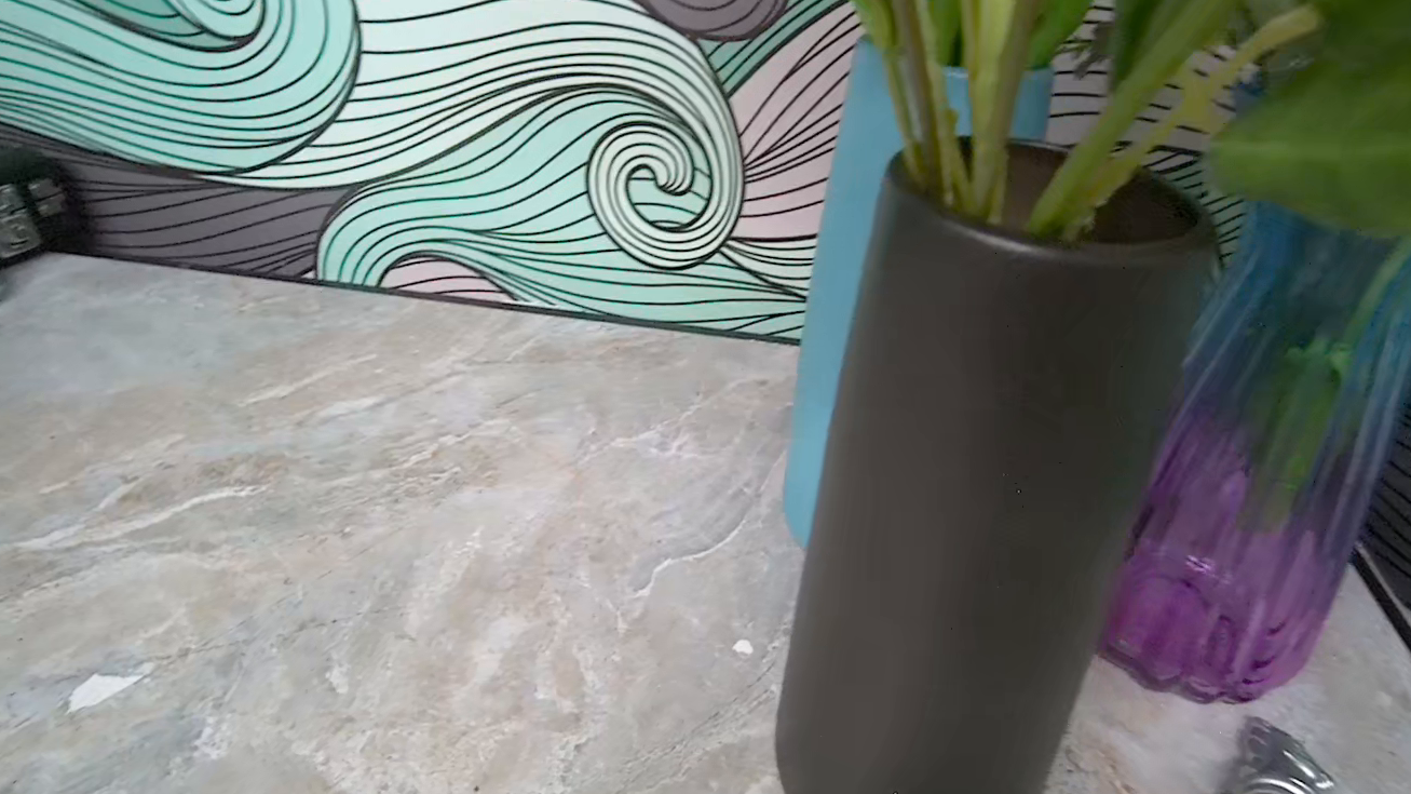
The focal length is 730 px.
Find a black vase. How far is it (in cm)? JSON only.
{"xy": [1014, 360], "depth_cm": 15.1}
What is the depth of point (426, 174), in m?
0.54
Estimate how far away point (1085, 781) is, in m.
0.29
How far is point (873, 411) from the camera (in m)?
0.18
